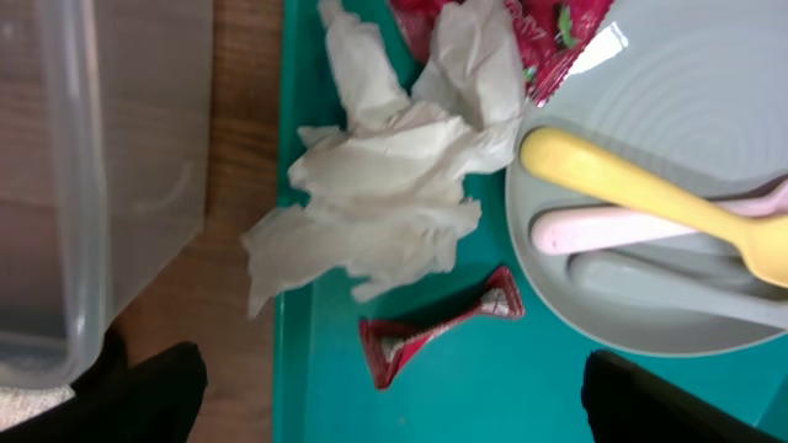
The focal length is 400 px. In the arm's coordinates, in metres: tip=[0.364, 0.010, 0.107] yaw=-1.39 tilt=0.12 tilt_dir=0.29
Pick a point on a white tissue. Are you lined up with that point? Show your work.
White tissue: at (384, 220)
Where the gripper would land: (394, 256)
Offset right in the picture ≈ -0.003 m
Offset up in the picture ≈ 0.015 m
Picture right, in the arm's axes = (cos(yaw), sin(yaw)) = (cos(-1.39), sin(-1.39)) = (0.180, -0.984)
Picture up, in the arm's axes = (-sin(yaw), cos(yaw)) = (0.984, 0.180)
Move = offset right × picture right + offset up × picture up = -0.003 × (0.180, -0.984) + 0.015 × (0.984, 0.180) = (0.014, 0.006) m
Target = tip + move = (0.364, 0.010) + (0.014, 0.006) = (0.378, 0.016) m
Length of the move = √(0.014² + 0.006²) = 0.015 m
Lined up (within 0.02 m)? 0.015 < 0.02, so yes
